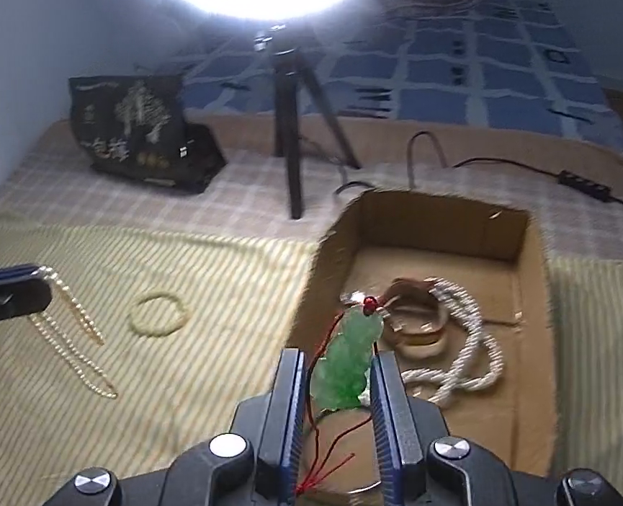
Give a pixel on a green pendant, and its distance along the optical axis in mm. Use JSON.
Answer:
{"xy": [345, 365], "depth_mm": 122}

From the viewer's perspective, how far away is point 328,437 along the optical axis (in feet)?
0.97

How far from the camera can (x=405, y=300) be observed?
1.213 ft

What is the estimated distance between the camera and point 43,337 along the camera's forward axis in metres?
0.39

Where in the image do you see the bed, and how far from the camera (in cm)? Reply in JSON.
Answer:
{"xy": [99, 255], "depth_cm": 47.1}

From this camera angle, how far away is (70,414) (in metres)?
0.33

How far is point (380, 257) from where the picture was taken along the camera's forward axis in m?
0.41

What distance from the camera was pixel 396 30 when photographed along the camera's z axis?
95.7 cm

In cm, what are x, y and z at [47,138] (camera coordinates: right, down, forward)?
(-49.1, -20.8, 69.9)

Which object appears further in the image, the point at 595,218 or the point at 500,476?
the point at 595,218

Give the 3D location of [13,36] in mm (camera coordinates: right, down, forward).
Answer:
(-529, -375, 580)

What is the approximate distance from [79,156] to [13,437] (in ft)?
1.57

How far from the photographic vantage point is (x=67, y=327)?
1.319ft

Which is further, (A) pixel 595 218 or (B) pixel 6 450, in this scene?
(A) pixel 595 218

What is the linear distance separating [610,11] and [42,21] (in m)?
1.74

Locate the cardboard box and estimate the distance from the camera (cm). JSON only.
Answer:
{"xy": [536, 321], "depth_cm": 30.3}

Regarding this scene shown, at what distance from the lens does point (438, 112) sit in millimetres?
648

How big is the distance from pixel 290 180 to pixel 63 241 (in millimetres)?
298

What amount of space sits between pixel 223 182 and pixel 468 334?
0.35 m

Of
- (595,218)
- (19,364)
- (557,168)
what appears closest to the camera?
(19,364)

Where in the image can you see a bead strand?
[85,320]
